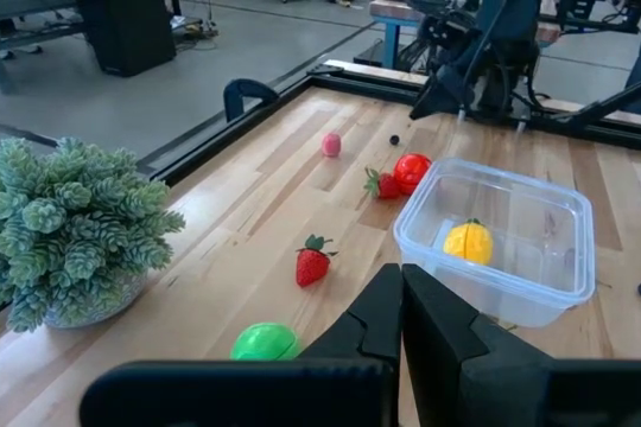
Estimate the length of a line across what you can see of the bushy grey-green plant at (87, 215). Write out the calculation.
True size ~ 12.5 cm
Opposite edges: (87, 144), (87, 313)
Apparent size = 313 - 144 = 169 px
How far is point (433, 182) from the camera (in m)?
0.418
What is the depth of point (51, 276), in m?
0.249
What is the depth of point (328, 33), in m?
4.411
